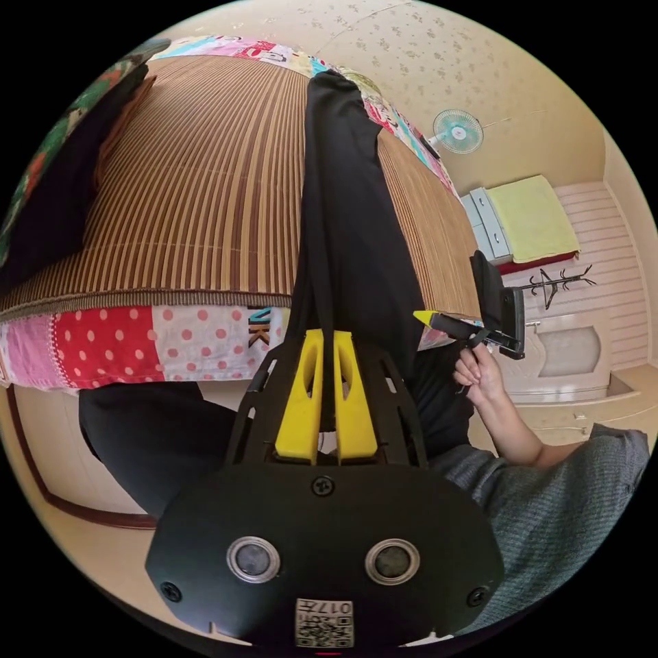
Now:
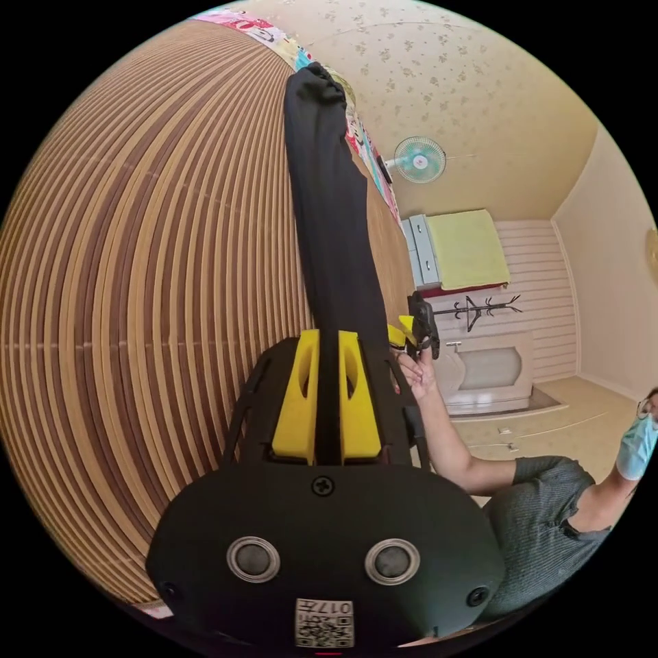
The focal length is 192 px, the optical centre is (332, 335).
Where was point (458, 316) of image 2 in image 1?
[534, 292]
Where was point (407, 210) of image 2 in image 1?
[465, 184]
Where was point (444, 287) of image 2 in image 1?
[516, 260]
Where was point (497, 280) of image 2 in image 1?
[568, 250]
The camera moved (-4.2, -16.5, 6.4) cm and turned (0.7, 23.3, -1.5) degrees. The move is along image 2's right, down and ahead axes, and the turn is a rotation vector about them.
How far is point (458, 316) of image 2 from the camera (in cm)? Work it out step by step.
In image 1: (534, 292)
Lens distortion: too large to triangulate
Estimated depth: about 213.8 cm
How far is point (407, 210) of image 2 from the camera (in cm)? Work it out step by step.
In image 1: (465, 184)
Lens distortion: too large to triangulate
Estimated depth: about 194.3 cm
